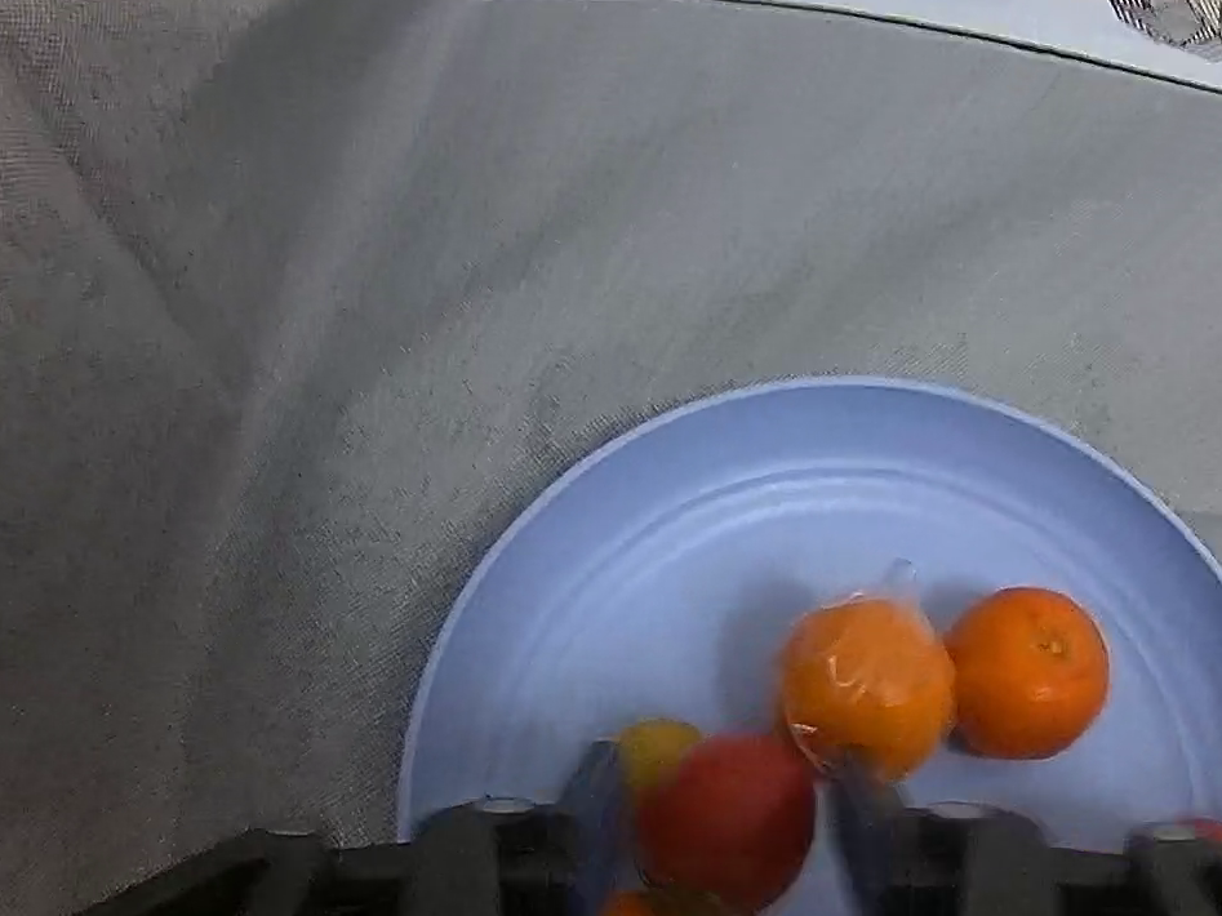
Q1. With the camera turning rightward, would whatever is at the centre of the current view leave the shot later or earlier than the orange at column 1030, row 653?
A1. Earlier

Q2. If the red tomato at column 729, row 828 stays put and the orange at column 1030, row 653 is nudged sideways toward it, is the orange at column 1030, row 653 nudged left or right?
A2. Left

